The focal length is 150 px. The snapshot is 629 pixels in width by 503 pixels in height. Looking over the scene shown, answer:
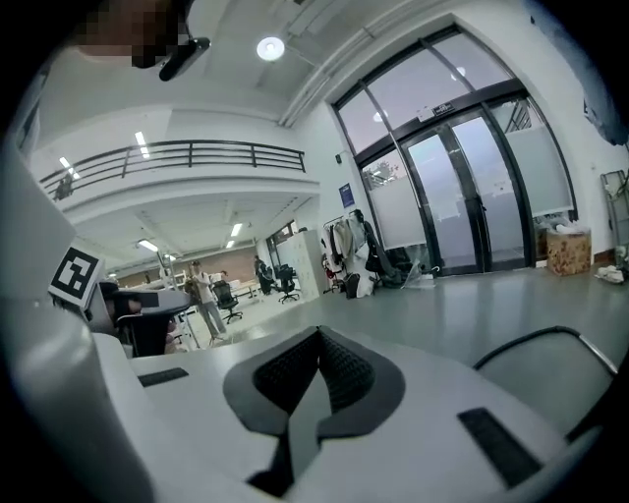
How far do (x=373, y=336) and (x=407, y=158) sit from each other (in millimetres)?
2960

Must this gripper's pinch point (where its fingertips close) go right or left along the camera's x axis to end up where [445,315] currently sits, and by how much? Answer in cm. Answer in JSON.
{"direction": "right", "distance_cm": 135.1}

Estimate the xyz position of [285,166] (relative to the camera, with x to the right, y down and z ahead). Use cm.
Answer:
(-79.1, -220.3, 338.4)

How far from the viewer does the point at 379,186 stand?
2.802 meters

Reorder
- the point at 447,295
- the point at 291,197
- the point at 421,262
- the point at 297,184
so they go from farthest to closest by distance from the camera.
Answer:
1. the point at 291,197
2. the point at 297,184
3. the point at 421,262
4. the point at 447,295

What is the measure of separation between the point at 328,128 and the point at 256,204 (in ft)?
8.892

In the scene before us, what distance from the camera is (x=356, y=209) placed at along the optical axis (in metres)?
2.735

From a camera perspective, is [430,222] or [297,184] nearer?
[430,222]

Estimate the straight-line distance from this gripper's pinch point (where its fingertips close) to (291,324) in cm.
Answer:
235.6

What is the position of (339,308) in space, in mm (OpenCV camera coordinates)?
(365, 891, 2321)

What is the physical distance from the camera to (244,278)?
5.755 metres

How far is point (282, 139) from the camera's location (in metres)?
3.470

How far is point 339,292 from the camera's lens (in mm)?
3235

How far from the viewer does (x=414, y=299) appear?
6.016 ft

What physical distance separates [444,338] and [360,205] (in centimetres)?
258.1

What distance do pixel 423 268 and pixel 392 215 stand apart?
122.2 cm

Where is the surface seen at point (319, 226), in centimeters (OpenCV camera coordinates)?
(7.6, -73.1, 388.5)

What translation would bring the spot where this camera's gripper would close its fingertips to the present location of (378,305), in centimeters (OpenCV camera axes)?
(91.9, 70.0, 193.9)

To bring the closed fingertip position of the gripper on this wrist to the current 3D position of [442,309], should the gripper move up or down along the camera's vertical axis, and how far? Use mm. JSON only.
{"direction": "down", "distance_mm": 576}

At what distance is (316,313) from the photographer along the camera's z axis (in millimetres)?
2361

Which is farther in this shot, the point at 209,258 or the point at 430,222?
the point at 209,258

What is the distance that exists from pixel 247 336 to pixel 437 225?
11.981 ft

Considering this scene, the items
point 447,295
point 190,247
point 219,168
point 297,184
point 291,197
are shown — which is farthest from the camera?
point 190,247

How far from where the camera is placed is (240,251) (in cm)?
567.1

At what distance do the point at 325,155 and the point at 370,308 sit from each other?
3429 mm

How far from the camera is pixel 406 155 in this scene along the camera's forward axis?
2218 mm

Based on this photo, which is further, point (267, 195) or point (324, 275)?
point (324, 275)
